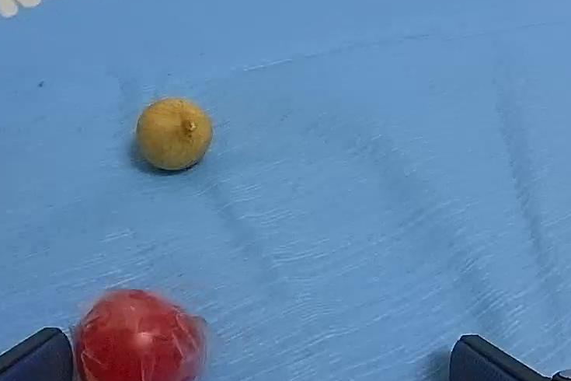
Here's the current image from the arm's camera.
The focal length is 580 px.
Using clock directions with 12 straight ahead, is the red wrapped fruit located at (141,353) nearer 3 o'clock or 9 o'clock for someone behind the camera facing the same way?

9 o'clock

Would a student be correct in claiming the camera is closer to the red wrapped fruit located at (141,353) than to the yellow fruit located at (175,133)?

yes

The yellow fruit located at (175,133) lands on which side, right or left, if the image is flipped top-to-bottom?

left

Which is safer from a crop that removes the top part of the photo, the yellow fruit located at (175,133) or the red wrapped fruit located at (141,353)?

the red wrapped fruit

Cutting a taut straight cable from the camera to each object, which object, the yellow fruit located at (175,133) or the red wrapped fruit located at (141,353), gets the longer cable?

the yellow fruit

